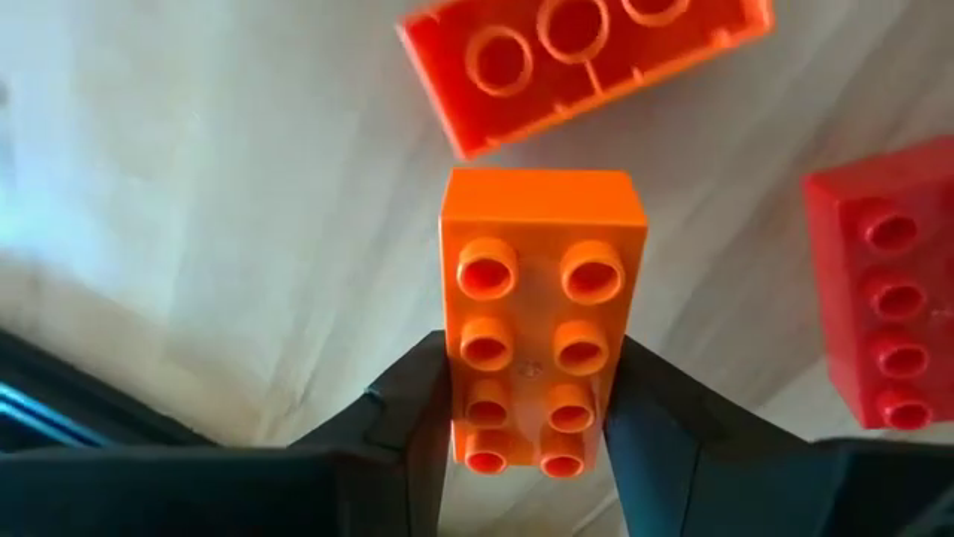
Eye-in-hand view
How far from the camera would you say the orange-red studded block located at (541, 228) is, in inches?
The camera is 2.8 inches from the orange-red studded block located at (541, 228).
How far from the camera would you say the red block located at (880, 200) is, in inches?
The camera is 3.8 inches from the red block located at (880, 200).
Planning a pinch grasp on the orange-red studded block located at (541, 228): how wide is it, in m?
0.030 meters wide.
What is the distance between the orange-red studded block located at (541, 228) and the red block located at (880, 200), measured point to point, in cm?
About 7.6 centimeters.
